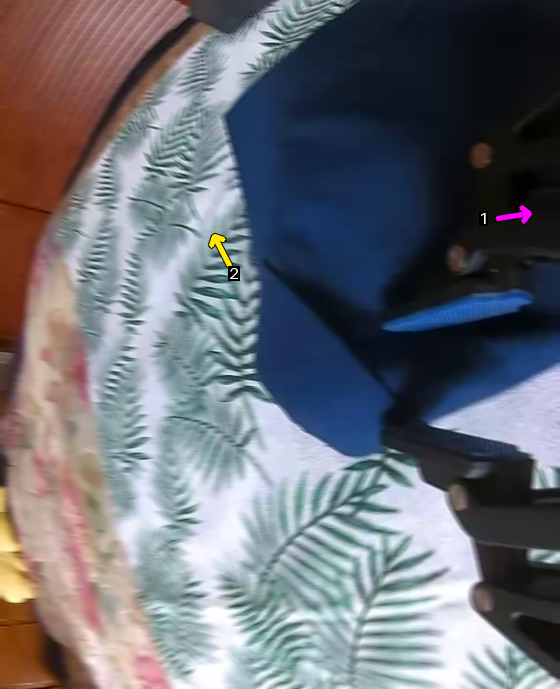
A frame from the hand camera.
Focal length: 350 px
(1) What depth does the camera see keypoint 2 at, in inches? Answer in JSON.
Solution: {"value_in": 10.2}
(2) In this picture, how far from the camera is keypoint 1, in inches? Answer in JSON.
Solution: {"value_in": 2.0}
